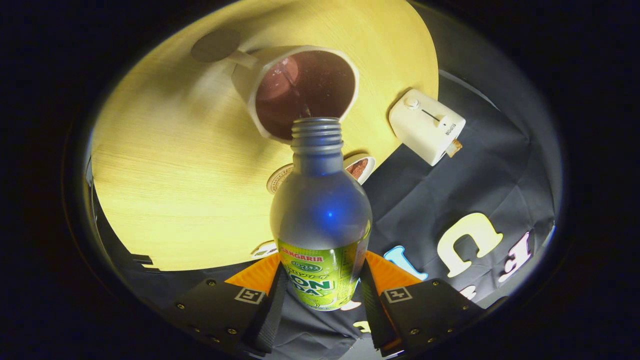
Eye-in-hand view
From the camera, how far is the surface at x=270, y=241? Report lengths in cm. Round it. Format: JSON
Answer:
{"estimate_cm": 60}
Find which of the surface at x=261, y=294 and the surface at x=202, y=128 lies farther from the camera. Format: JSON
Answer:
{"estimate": "surface at x=202, y=128"}
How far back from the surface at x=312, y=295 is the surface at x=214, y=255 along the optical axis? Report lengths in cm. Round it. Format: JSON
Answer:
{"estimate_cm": 36}
